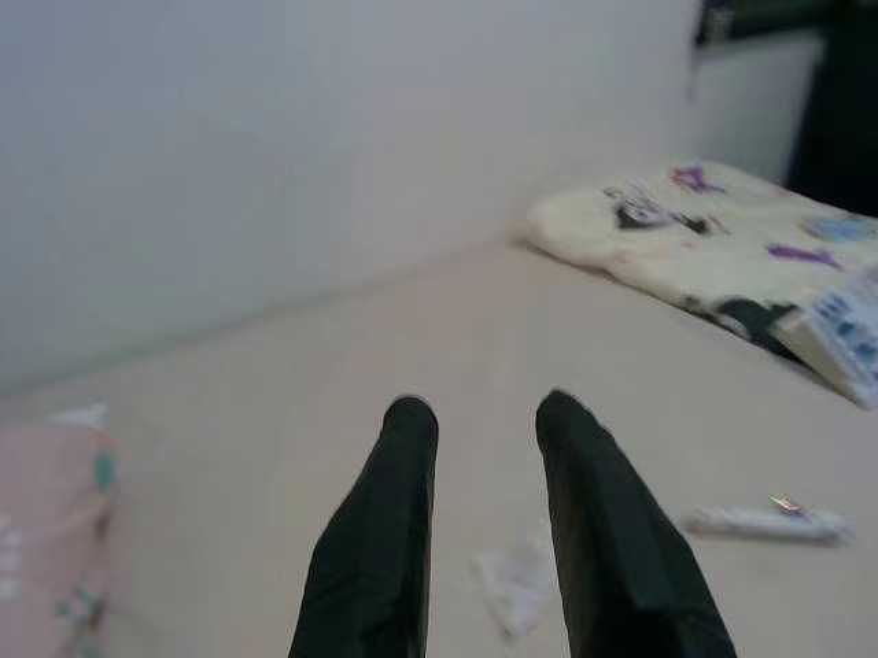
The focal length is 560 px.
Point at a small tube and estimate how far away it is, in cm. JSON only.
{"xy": [763, 518], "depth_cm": 54.1}
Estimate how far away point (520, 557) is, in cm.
52.2
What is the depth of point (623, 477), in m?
0.079
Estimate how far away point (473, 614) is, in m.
0.483
